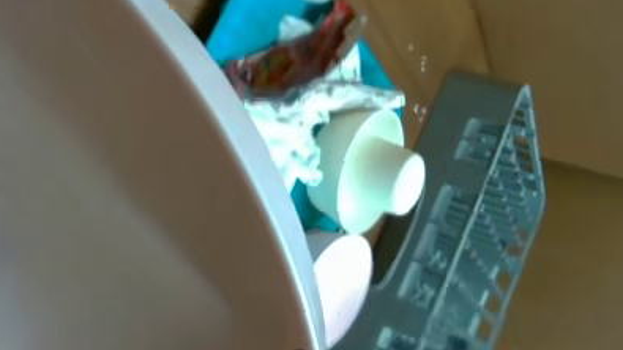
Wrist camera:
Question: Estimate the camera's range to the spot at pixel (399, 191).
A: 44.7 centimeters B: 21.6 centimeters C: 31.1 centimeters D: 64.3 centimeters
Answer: A

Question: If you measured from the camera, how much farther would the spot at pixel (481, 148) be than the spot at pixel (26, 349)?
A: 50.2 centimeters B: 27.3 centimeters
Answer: A

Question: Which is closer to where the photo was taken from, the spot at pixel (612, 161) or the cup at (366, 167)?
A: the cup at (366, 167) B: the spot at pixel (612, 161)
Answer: A

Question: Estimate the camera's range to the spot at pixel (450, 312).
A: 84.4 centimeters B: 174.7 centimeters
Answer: A

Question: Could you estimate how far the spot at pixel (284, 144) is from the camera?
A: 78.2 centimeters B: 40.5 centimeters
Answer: B

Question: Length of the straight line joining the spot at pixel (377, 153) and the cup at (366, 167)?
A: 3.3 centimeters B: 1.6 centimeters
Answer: B

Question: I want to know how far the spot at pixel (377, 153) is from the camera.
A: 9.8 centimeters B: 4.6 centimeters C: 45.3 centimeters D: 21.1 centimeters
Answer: C

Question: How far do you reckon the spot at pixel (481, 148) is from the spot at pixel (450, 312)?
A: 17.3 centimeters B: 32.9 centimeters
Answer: B

